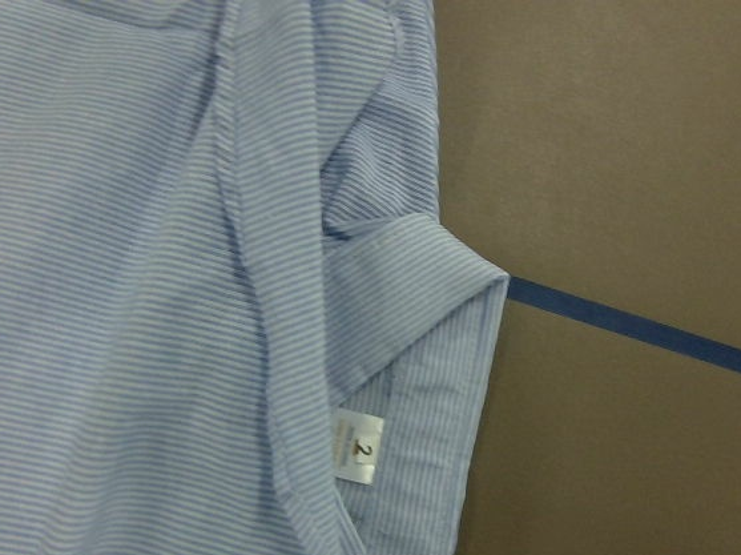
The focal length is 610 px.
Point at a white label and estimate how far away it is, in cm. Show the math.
Pixel: (355, 429)
Endpoints: (347, 479), (359, 412)
Apparent size = sqrt((359 - 347)^2 + (479 - 412)^2) = 68 px
Physical size ≈ 2.6 cm
Depth = focal length * physical size / apparent size = 610 * 2.6 / 68 = 23.3 cm
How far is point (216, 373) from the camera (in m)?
0.224
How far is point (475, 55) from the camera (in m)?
0.269
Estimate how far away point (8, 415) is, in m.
0.219
